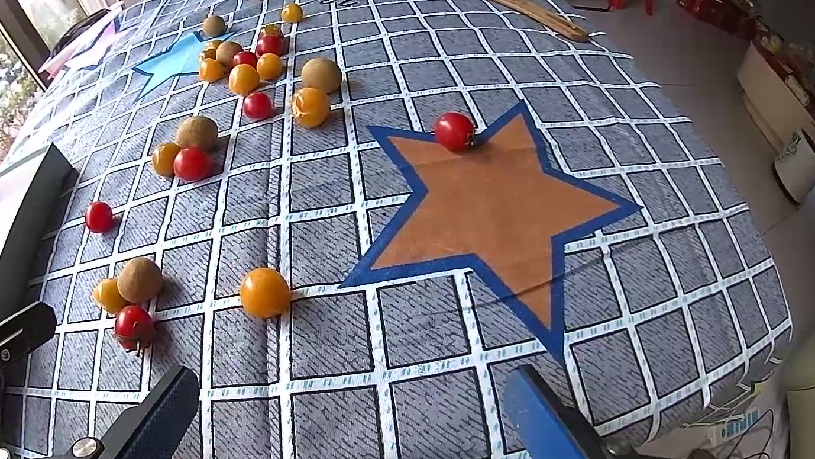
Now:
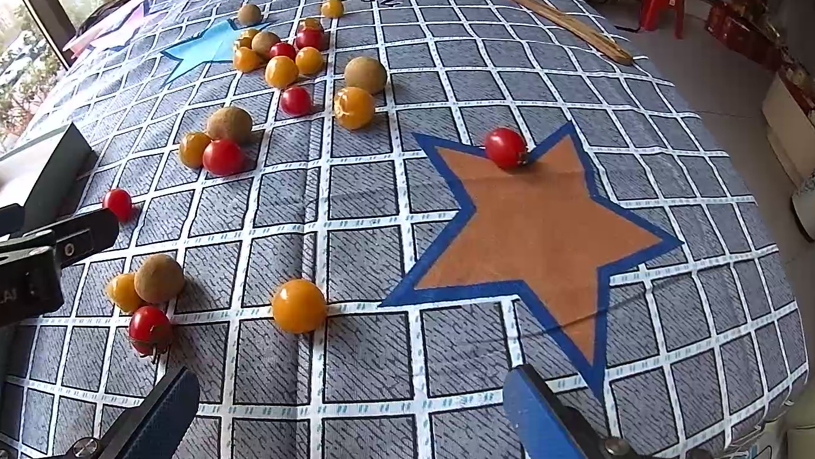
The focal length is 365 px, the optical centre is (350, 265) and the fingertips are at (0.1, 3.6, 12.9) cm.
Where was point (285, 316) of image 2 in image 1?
[252, 302]
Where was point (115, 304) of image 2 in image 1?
[101, 307]
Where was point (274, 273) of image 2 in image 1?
[242, 265]
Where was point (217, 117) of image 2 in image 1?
[185, 127]
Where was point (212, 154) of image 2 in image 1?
[182, 162]
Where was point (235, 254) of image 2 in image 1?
[207, 252]
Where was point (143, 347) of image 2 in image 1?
[128, 343]
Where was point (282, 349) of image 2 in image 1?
[252, 334]
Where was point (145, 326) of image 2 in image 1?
[129, 323]
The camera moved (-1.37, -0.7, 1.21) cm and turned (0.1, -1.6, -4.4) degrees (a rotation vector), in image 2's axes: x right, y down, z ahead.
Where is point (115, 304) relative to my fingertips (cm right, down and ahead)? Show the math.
Same point in image 1: (101, 307)
Lens distortion: too large to triangulate
Estimated depth ≈ 16.2 cm
Right of the camera ≈ -12.3 cm
Down from the camera ≈ 2.0 cm
From the fingertips = (right, down, depth) - fingertips = (-12.3, 2.0, 16.2) - (0.1, 3.6, 12.9) = (-12.4, -1.6, 3.3) cm
Between the fingers? no
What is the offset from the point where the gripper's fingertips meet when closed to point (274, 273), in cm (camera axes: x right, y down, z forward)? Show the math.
Same point in image 1: (242, 265)
Lens distortion: too large to triangulate
Estimated depth ≈ 16.4 cm
Right of the camera = (x - centre x) * depth / focal length = (274 - 350) * 16.4 / 365 = -3.4 cm
Down from the camera = (y - centre y) * depth / focal length = (273 - 265) * 16.4 / 365 = 0.4 cm
From the fingertips = (right, down, depth) - fingertips = (-3.4, 0.4, 16.4) - (0.1, 3.6, 12.9) = (-3.5, -3.2, 3.5) cm
Between the fingers? no
